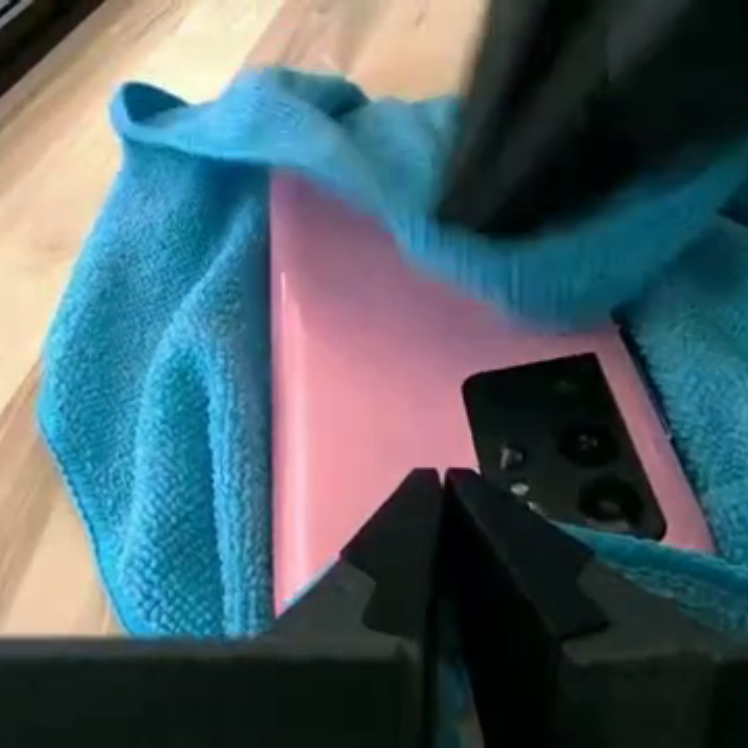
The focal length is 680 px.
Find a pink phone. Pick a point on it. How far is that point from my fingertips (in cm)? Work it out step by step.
Where the fingertips would meet: at (444, 498), depth ≈ 11.0 cm
Pink phone: at (420, 385), depth ≈ 12.8 cm
Ahead = object depth - fingertip depth = 12.8 - 11.0 = 1.8 cm
Right of the fingertips ≈ -0.3 cm
Down from the fingertips ≈ -1.8 cm
Distance = sqrt(ahead^2 + right^2 + down^2) = sqrt(1.8^2 + (-0.3)^2 + (-1.8)^2) = 2.6 cm
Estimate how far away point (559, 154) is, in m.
0.11
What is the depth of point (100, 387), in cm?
14.8
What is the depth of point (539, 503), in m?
0.11
